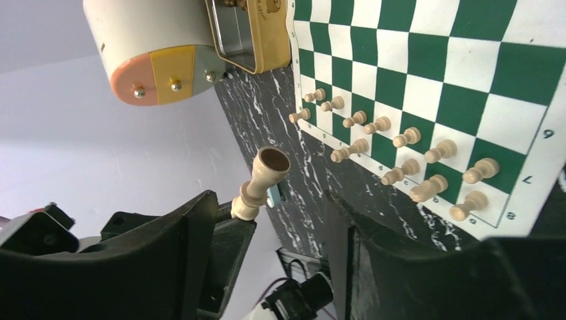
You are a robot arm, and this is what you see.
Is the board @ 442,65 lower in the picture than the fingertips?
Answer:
No
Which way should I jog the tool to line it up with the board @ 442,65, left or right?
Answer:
Right
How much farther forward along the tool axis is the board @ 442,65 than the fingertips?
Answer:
0.127 m
